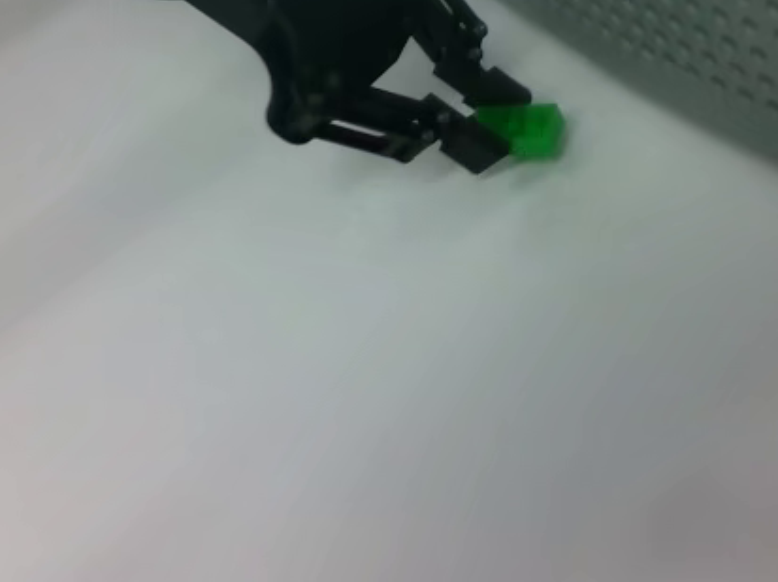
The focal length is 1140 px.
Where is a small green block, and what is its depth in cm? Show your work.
Position in the image: (532, 129)
Edge pixels: (519, 106), (519, 157)
Size in pixels = 157 - 106 = 51 px
Real size ≈ 1.8 cm
Distance = focal length · real size / size in pixels = 1140 · 1.8 / 51 = 40.2 cm
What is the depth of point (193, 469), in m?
0.363
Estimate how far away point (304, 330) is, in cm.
38.2
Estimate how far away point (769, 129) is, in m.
0.326
